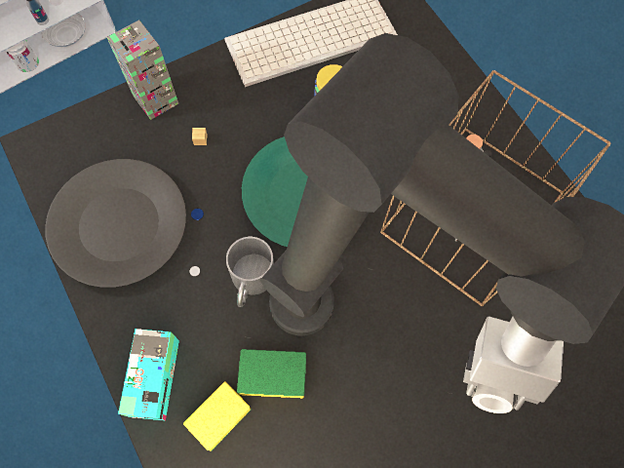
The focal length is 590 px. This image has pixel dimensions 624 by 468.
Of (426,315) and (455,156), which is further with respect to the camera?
(426,315)

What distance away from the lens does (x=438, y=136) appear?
42.4 centimetres

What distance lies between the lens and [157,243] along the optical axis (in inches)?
44.09

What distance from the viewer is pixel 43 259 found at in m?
2.059

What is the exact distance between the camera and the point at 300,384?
1005 millimetres

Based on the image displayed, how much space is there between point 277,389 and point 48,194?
59.5 cm

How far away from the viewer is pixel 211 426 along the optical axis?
3.200 feet

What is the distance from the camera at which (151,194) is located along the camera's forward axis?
115.8 cm

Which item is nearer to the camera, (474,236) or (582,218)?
(474,236)

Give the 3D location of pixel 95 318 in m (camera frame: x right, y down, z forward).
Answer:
(-0.395, 0.153, 1.073)

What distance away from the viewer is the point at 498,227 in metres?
0.456

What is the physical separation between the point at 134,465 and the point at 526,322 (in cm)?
160.4

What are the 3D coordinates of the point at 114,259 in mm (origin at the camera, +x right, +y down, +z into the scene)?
(-372, 49, 1110)

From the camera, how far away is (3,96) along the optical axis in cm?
230.1

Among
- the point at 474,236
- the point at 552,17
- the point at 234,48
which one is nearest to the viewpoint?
the point at 474,236

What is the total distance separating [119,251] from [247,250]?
0.245 metres

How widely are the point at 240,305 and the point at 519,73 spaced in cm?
182.8

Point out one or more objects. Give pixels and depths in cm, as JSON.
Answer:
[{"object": "plate", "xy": [115, 222], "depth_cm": 113.8}, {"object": "keyboard", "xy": [306, 39], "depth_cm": 128.9}, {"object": "box", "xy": [149, 374], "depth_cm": 96.5}]
